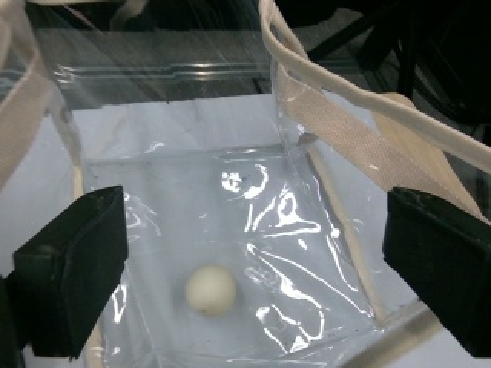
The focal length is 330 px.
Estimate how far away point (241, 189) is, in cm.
33.6
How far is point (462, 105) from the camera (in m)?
1.300
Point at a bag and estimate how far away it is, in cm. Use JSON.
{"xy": [210, 190], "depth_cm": 32.9}
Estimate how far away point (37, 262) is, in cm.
6.4
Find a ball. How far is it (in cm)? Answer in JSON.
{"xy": [210, 290], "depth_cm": 28.1}
